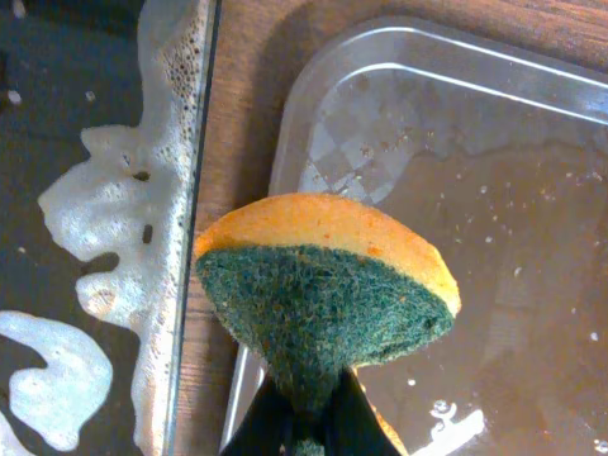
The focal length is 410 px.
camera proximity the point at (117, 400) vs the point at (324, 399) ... The point at (324, 399)
